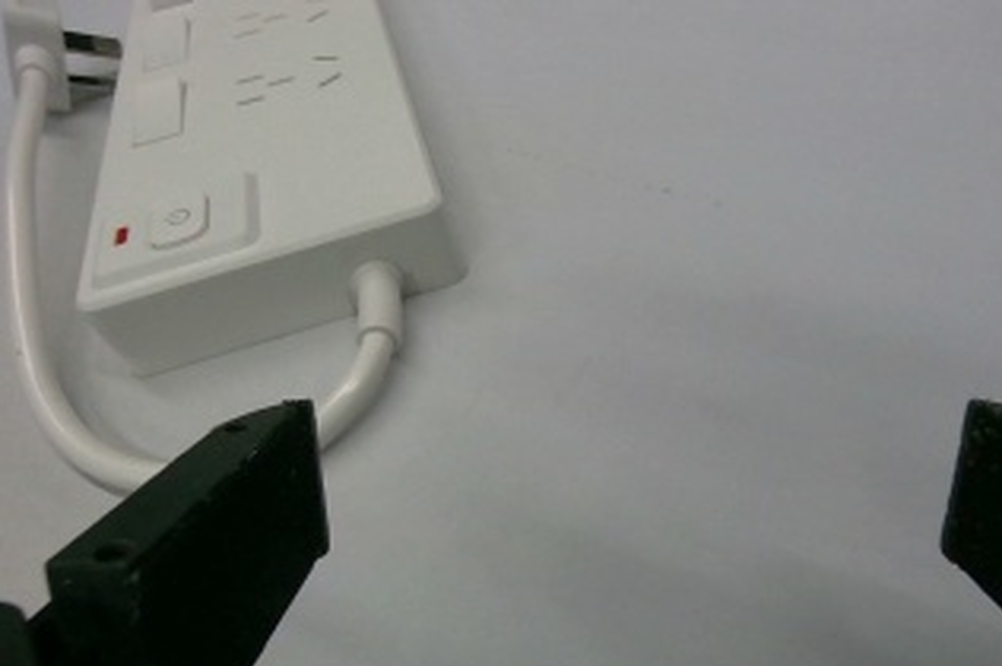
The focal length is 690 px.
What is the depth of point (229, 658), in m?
0.070
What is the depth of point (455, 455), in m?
0.147
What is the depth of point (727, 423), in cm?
14.4
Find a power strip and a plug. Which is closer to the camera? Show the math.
Power strip: at (271, 188), depth ≈ 17.1 cm
Plug: at (39, 42), depth ≈ 23.1 cm
Compare the depths: 17.1 < 23.1
Closer to the camera: power strip
